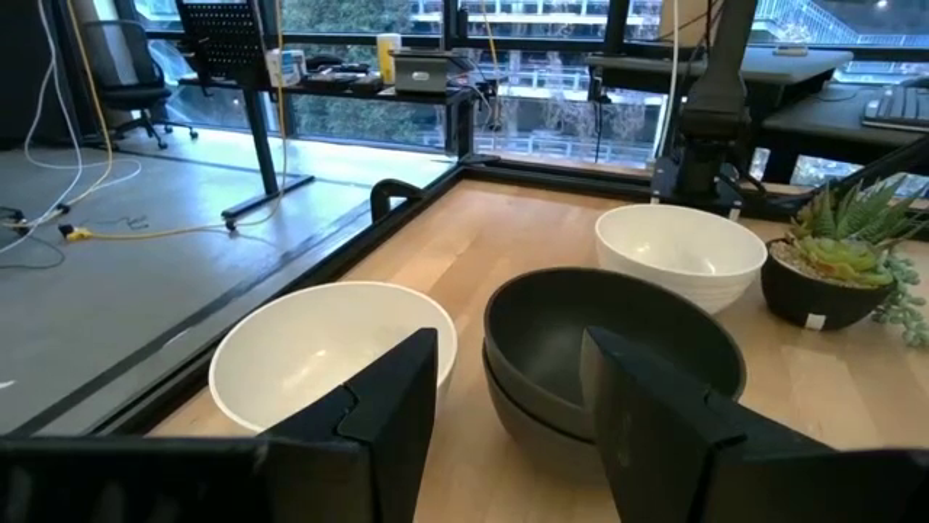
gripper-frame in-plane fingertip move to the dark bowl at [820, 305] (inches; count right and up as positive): [+12, -5]
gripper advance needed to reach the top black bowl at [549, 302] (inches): 8
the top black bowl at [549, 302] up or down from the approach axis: down
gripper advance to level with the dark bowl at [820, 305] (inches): 11
